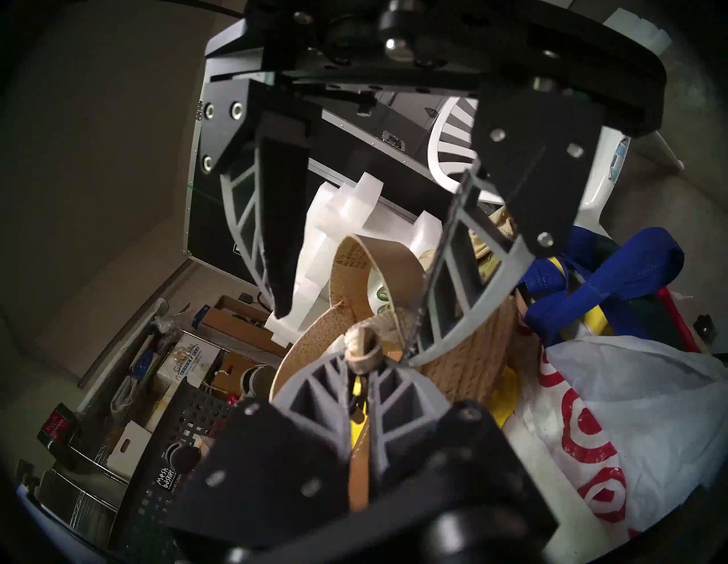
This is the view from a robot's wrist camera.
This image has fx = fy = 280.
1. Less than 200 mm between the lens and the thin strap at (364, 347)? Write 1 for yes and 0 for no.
1
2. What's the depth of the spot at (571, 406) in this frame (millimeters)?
around 127 mm
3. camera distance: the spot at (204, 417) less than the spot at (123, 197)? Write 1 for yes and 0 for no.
1
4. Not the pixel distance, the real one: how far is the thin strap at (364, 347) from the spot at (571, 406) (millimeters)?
around 119 mm
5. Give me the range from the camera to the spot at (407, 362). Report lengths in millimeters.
around 97 mm
